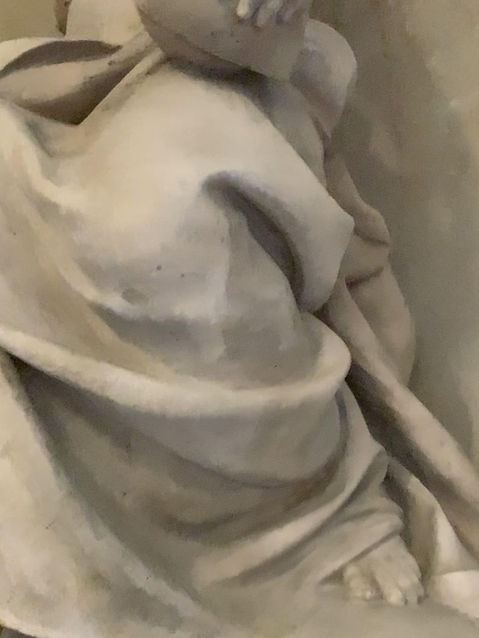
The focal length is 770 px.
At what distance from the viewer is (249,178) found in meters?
1.33

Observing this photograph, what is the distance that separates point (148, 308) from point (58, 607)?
1.84 feet

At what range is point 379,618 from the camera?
4.71 feet

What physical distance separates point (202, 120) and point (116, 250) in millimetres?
300

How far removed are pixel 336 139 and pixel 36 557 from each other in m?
1.57

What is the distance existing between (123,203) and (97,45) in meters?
0.62

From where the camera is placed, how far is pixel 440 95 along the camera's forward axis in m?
2.23

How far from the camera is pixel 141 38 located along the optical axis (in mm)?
1782

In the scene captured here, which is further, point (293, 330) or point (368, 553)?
point (368, 553)

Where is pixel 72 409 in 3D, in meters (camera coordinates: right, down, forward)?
(-0.31, 0.17, 1.44)

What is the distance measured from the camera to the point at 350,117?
2.43m

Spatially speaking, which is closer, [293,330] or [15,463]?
[15,463]

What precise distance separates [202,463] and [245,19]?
796mm

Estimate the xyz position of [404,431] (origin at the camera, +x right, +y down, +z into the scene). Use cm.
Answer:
(38, 26, 180)

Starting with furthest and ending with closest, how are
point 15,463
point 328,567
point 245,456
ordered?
point 328,567
point 245,456
point 15,463

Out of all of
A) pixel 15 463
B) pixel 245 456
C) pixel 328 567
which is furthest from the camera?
pixel 328 567

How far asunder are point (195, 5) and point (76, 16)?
805 mm

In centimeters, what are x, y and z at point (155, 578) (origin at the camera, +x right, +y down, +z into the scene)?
(-15, 48, 140)

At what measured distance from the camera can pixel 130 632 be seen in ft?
4.53

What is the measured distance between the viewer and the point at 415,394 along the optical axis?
85.7 inches

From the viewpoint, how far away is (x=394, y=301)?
208 cm

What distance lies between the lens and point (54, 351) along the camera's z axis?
1.30 metres
